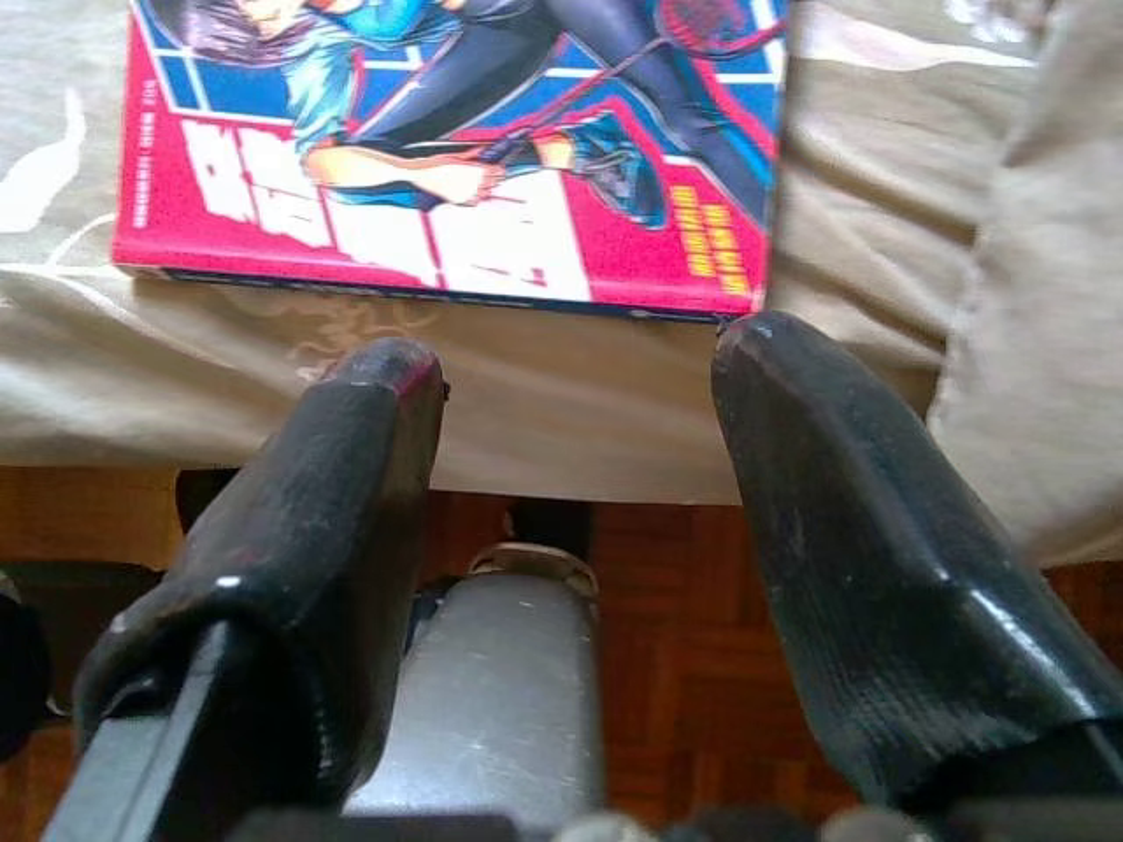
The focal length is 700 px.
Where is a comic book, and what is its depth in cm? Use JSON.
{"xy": [523, 153], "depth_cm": 22.5}
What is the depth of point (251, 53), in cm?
23.2
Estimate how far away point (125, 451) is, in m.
0.273
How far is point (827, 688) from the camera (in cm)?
6.9
